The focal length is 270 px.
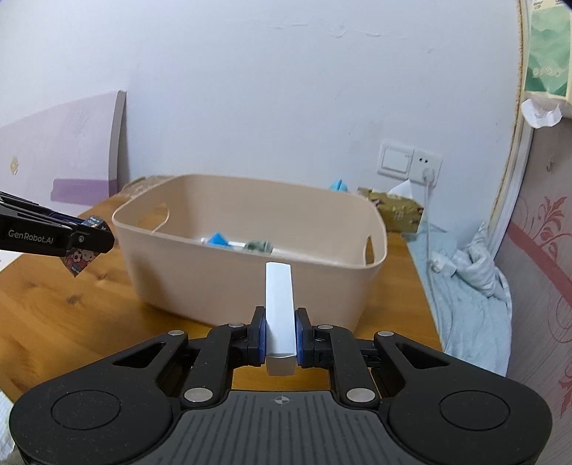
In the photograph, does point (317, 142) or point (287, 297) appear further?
point (317, 142)

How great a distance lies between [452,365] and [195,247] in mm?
211

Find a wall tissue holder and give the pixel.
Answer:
(549, 54)

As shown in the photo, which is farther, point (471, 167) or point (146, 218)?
point (471, 167)

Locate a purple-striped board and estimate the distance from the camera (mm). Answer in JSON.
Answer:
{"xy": [63, 169], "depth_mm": 750}

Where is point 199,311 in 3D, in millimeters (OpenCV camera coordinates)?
(-93, 83, 275)

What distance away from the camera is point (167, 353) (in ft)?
0.234

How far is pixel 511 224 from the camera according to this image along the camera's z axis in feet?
1.946

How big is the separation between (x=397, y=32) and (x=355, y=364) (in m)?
0.758

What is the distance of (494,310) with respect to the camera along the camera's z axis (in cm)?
45.7

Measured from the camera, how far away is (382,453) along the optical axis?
0.117ft

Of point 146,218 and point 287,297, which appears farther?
point 146,218

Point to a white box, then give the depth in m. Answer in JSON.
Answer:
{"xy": [279, 312], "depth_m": 0.124}

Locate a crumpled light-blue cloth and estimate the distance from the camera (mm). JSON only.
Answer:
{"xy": [475, 283], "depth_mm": 502}

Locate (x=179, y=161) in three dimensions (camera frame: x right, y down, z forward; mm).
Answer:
(-324, -222, 783)

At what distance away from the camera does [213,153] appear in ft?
2.475

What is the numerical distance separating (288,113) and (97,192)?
0.651 meters

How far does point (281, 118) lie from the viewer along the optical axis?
68.2 cm

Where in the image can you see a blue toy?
(339, 184)

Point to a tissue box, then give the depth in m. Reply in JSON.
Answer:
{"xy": [394, 209], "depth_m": 0.551}

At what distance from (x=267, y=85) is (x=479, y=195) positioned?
669 mm

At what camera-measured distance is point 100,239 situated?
0.165 m

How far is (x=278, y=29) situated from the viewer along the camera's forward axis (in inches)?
22.55
